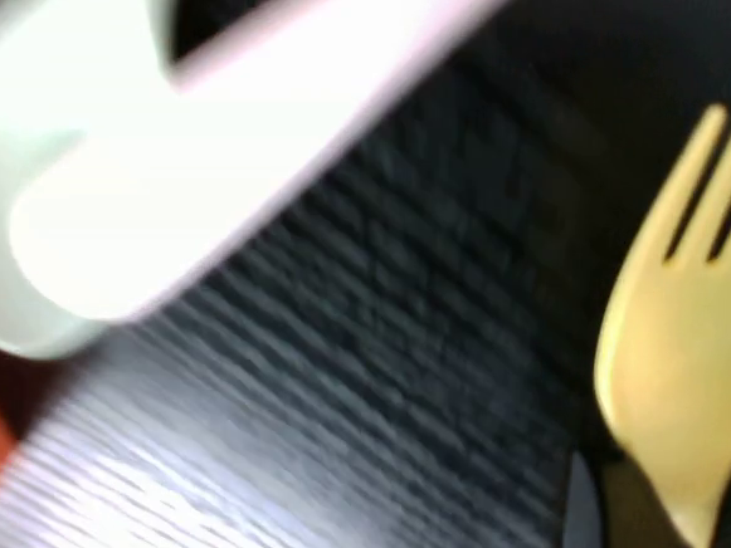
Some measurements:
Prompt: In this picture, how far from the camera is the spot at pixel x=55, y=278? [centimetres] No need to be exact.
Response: 13 cm from the camera.

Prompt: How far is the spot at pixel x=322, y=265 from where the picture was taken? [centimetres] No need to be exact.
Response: Roughly 14 cm.

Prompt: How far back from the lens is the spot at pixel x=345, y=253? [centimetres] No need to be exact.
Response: About 14 cm from the camera.

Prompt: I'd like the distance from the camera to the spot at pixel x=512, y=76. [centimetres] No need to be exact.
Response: I'd say 13 cm.

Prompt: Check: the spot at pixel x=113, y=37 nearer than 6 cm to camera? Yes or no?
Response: no

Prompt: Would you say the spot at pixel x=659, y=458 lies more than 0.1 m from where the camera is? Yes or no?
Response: yes

